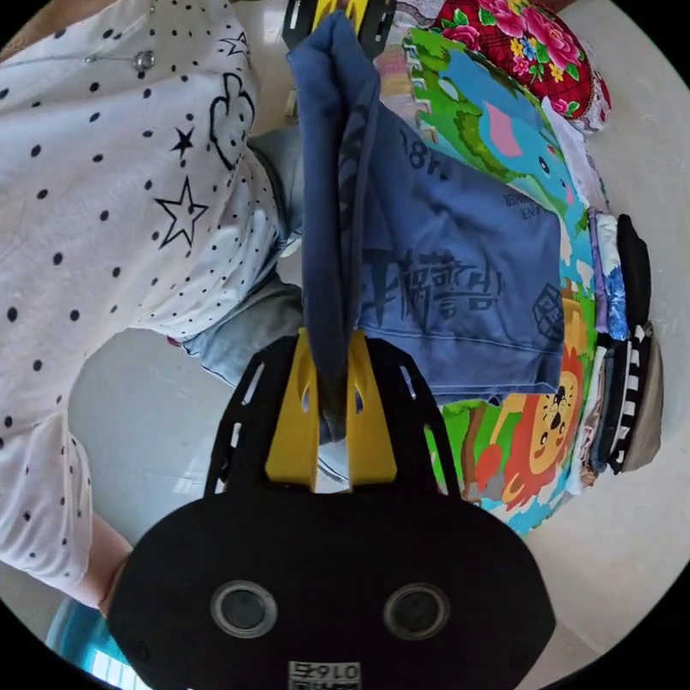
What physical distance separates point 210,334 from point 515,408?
0.65 m

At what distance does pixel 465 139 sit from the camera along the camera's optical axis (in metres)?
0.35

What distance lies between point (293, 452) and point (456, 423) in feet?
1.37

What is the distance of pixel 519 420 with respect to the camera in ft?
1.45

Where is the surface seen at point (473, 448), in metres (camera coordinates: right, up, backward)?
(0.254, -0.204, -0.415)

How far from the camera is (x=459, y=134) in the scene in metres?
0.35

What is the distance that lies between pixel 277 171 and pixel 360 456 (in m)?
0.56

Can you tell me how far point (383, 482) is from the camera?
6.1cm

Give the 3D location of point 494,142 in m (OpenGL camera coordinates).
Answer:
(0.355, 0.457, -0.370)

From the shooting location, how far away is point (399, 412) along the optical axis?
0.08 metres

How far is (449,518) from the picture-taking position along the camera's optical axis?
1.82 inches

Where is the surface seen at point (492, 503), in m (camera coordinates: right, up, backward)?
(0.357, -0.380, -0.447)

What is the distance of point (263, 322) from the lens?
0.44m

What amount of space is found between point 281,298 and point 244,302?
2.98 inches

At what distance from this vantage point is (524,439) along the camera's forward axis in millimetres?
454

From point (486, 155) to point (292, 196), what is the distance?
443mm

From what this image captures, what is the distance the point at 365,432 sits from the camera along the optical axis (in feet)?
0.24

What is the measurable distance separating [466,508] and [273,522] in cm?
4.6
